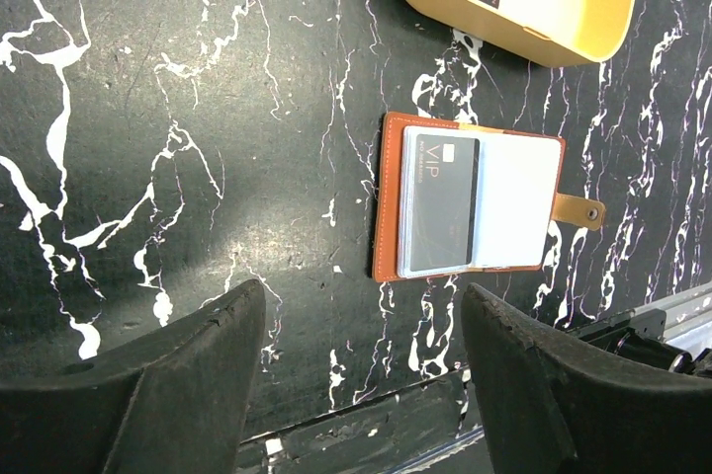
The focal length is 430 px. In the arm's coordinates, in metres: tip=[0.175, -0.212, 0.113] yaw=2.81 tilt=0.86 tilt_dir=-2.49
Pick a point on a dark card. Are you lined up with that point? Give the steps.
Dark card: at (444, 157)
Going straight down, the gripper lands at: (262, 243)
Offset right in the picture ≈ 0.115 m
Offset up in the picture ≈ 0.046 m
Picture right, in the arm's axes = (cos(yaw), sin(yaw)) = (cos(2.81), sin(2.81)) = (-0.946, 0.326)
Picture up, in the arm's axes = (-sin(yaw), cos(yaw)) = (-0.326, -0.946)
Move = offset right · picture right + offset up · picture up = 0.115 · (-0.946, 0.326) + 0.046 · (-0.326, -0.946) = (-0.124, -0.006) m
Goal = tip + move = (0.175, -0.212) + (-0.124, -0.006) = (0.051, -0.218) m
Distance to move = √((-0.124)² + (-0.006)²) = 0.124 m
Lined up (within 0.02 m)? 0.124 ≥ 0.02, so no
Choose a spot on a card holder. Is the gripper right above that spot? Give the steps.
Card holder: at (580, 211)
Going straight down, the gripper lands at: (262, 243)
Offset right in the picture ≈ 0.236 m
Offset up in the picture ≈ 0.007 m
Picture right, in the arm's axes = (cos(yaw), sin(yaw)) = (cos(2.81), sin(2.81)) = (-0.946, 0.326)
Picture up, in the arm's axes = (-sin(yaw), cos(yaw)) = (-0.326, -0.946)
Move = offset right · picture right + offset up · picture up = 0.236 · (-0.946, 0.326) + 0.007 · (-0.326, -0.946) = (-0.226, 0.070) m
Goal = tip + move = (0.175, -0.212) + (-0.226, 0.070) = (-0.051, -0.142) m
Distance to move = √((-0.226)² + 0.070²) = 0.237 m
Lined up (within 0.02 m)? 0.237 ≥ 0.02, so no
